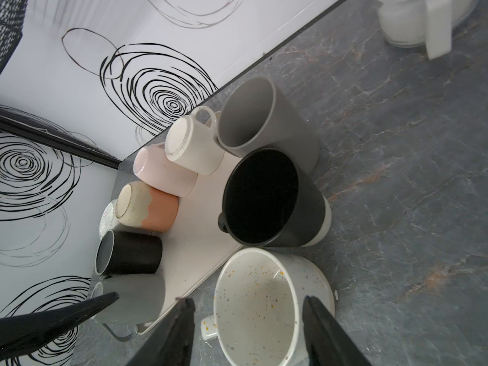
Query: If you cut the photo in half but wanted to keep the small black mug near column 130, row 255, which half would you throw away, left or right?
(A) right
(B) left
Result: A
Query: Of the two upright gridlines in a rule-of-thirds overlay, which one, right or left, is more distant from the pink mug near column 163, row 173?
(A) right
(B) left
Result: A
